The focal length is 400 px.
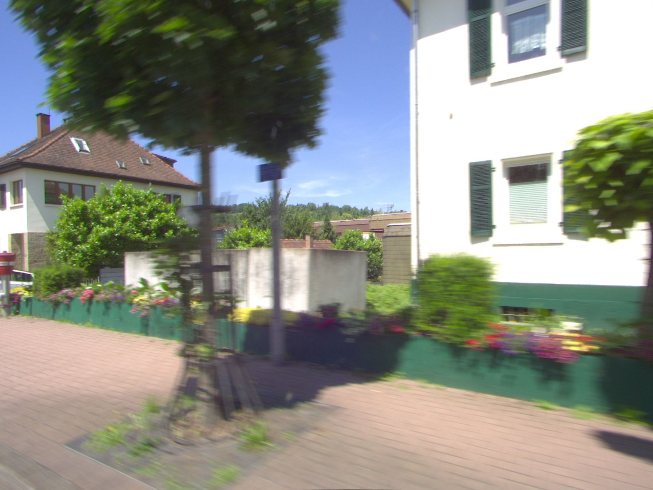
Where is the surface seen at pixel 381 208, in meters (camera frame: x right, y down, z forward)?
(7.38, -4.65, 52.98)

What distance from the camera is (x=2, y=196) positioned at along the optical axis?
79.6 feet

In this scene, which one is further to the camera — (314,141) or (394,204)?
(394,204)

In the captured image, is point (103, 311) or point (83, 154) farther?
point (83, 154)

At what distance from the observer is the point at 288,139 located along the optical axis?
3424 mm

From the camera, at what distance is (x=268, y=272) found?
888 centimetres

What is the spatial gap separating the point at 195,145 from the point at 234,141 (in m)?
0.32

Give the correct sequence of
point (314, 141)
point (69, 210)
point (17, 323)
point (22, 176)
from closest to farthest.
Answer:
point (314, 141), point (17, 323), point (69, 210), point (22, 176)

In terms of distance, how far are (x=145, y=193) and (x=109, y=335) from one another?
16.9 meters

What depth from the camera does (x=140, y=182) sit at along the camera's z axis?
89.2 ft

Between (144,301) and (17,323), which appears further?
(17,323)

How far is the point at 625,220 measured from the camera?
15.2ft

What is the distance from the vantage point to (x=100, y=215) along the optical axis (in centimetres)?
2006

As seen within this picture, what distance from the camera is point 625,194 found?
14.8ft

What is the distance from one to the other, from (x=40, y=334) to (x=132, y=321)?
67.5 inches

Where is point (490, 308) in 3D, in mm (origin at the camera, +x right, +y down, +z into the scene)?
(1659, 611, 3943)

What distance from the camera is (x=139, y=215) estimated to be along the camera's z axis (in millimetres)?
20778

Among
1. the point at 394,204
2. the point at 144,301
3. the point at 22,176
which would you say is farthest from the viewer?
the point at 394,204

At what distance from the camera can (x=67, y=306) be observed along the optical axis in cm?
840

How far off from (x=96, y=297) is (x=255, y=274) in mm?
3062

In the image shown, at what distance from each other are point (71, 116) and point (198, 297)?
149 centimetres

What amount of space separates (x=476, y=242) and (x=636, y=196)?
13.9 feet

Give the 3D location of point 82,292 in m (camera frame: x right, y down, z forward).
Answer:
(-4.70, 0.88, 8.01)
